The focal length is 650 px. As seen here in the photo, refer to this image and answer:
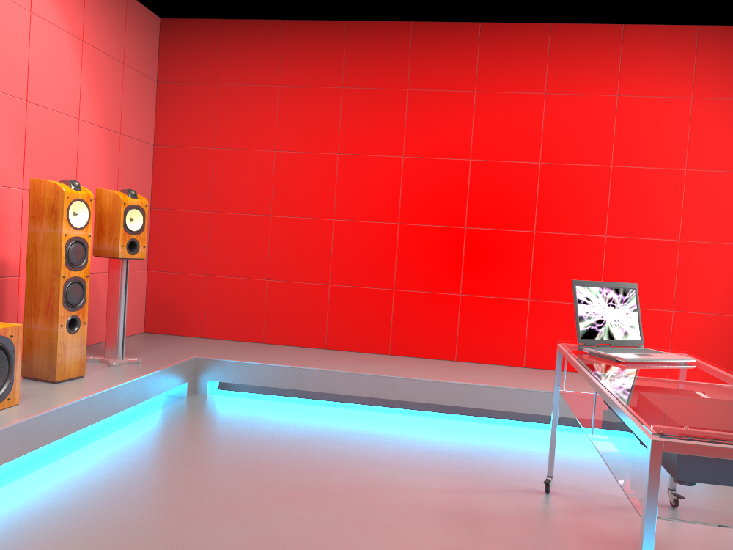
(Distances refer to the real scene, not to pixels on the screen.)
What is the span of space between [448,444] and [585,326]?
126cm

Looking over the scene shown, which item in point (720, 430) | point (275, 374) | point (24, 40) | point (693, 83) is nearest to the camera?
point (720, 430)

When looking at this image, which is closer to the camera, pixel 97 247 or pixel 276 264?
pixel 97 247

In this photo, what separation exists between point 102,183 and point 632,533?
385 cm

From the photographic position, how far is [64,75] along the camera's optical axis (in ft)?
13.2

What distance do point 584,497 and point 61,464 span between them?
2335mm

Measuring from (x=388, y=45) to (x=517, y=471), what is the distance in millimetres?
3211

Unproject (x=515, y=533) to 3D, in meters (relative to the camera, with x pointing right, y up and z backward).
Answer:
(0.57, -0.99, -2.48)

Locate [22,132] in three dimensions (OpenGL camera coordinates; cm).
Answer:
(-195, 81, -369)

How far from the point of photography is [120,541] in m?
2.21

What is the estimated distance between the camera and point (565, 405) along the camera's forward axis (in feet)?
13.0

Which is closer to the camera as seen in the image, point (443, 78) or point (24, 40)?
point (24, 40)

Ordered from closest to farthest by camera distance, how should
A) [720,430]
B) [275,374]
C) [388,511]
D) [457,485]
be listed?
[720,430]
[388,511]
[457,485]
[275,374]

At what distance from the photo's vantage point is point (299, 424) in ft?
12.4

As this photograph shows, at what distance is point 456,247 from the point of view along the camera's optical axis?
15.8 feet

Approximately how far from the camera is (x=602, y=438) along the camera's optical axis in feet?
6.93

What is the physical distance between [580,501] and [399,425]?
50.4 inches

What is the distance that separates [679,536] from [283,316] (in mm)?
3212

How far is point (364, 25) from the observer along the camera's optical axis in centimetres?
489

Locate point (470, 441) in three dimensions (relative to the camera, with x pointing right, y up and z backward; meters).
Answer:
(0.58, -0.94, -3.66)

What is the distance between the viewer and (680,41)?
4.54m

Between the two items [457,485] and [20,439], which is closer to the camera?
[20,439]

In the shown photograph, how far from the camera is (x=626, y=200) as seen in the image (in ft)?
15.2
